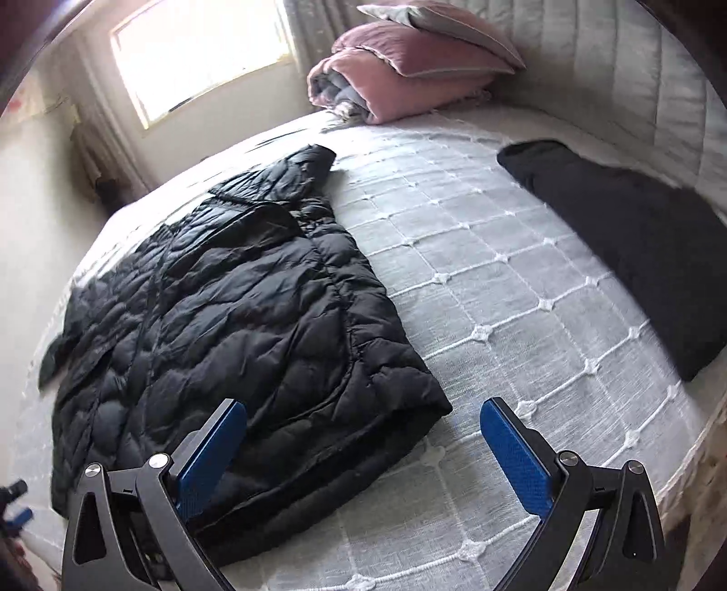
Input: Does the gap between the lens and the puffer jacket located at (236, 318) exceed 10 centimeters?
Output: Yes.
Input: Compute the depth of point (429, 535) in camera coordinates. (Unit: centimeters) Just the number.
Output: 12.7
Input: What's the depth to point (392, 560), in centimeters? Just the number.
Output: 12.2
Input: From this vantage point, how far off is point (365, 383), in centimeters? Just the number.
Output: 18.2
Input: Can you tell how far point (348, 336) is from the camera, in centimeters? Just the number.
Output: 20.6
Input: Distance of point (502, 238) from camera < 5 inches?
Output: No.
